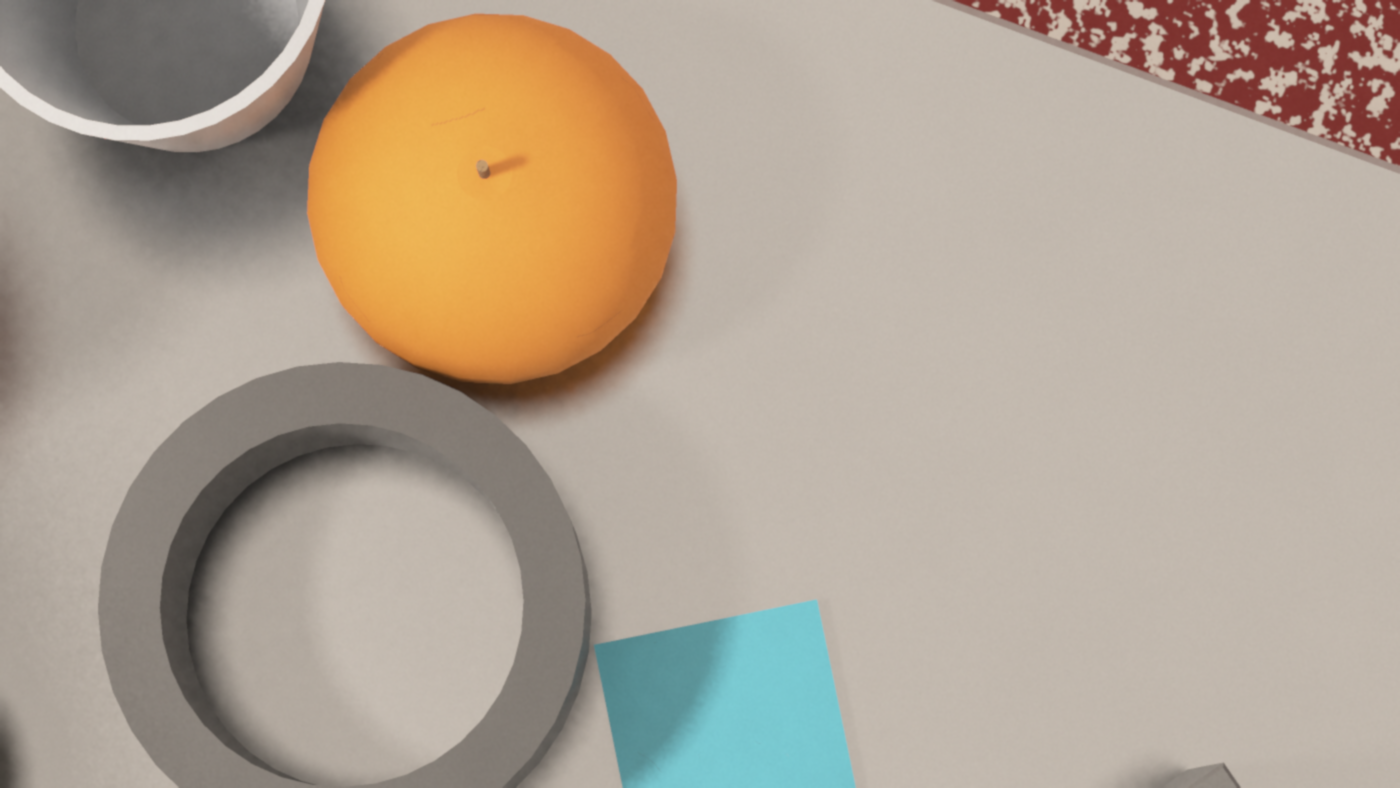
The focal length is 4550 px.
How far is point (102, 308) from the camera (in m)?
1.00
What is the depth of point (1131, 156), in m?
1.01
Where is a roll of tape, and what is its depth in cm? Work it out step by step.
Position in the image: (269, 439)
Edge pixels: (101, 575), (587, 575)
Span in pixels = 587 - 101 = 486 px
True span ≈ 10.2 cm
Depth = focal length · true span / span in pixels = 4550 · 10.2 / 486 = 95.5 cm
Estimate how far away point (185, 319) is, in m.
1.00
